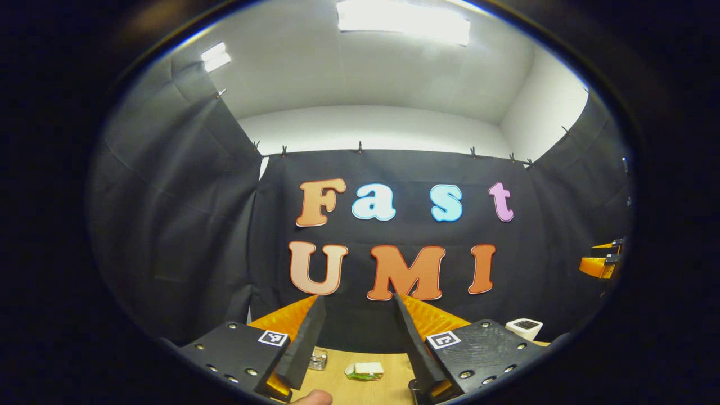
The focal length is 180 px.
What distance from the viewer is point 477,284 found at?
70.6 cm

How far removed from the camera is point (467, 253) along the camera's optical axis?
777mm

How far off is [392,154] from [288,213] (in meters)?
0.761

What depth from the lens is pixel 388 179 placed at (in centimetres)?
102.2

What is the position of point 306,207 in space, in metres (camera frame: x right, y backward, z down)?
(-0.299, -0.970, 0.018)

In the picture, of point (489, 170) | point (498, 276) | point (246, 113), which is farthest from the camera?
point (246, 113)

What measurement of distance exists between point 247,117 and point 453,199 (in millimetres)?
2901

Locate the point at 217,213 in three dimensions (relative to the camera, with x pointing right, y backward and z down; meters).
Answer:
(-0.682, -0.664, 0.046)

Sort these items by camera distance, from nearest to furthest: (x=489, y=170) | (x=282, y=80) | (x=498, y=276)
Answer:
(x=498, y=276) < (x=489, y=170) < (x=282, y=80)

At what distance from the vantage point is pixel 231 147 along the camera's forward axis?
2.529 ft

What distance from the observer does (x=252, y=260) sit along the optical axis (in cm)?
78.9

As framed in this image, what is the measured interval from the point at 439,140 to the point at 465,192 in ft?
4.164

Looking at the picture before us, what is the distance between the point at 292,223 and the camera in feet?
3.095

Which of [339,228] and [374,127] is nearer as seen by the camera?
[339,228]

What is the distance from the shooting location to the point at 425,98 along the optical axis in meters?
1.810

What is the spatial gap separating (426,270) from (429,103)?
2.264 m

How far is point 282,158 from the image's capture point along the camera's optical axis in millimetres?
1122

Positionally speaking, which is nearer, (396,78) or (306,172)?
(306,172)

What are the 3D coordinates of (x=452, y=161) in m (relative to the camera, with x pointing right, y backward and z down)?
(0.609, -1.050, -0.329)

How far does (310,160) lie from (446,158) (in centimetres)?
90.8

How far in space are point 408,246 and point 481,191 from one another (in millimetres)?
591

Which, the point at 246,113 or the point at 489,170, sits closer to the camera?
the point at 489,170

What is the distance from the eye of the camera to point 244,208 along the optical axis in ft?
2.856
